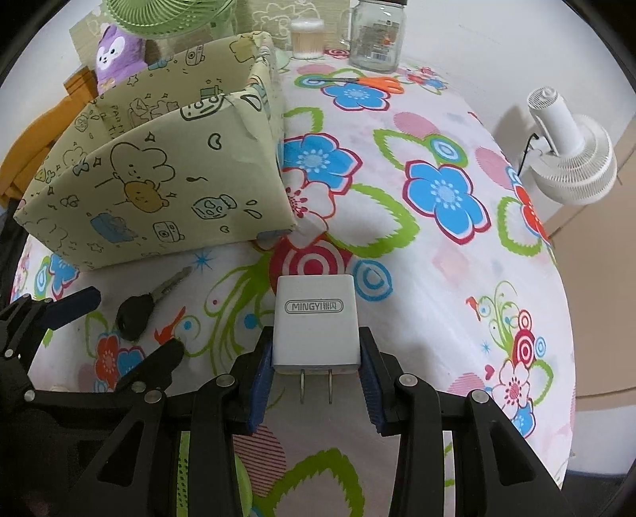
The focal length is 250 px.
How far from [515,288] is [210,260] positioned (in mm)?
225

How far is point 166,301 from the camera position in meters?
0.142

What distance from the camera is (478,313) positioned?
5.35 inches

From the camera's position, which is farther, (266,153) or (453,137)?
(453,137)

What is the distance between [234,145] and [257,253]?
0.081 metres

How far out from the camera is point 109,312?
0.138 meters

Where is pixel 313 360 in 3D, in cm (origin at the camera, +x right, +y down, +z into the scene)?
(-0.1, 3.8, 10.0)

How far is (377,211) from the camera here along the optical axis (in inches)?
6.53

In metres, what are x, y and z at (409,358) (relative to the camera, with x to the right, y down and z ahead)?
(0.054, 0.050, 0.128)

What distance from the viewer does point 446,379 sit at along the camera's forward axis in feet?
0.398

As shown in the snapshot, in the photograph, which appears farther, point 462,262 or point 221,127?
point 462,262

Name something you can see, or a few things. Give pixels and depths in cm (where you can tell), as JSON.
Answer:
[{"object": "glass jar", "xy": [376, 35]}, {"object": "tabletop", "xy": [429, 302], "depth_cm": 14.0}, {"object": "purple plush toy", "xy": [113, 55]}, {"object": "white charger", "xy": [315, 322], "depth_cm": 10.8}, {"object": "white fan", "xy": [572, 158]}]

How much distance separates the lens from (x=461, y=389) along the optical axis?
0.118 meters

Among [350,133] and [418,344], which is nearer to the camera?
[418,344]

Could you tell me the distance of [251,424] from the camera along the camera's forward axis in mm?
64

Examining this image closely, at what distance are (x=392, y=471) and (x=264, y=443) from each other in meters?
0.076

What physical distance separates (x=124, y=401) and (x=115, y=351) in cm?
9.7

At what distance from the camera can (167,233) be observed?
12.4 cm
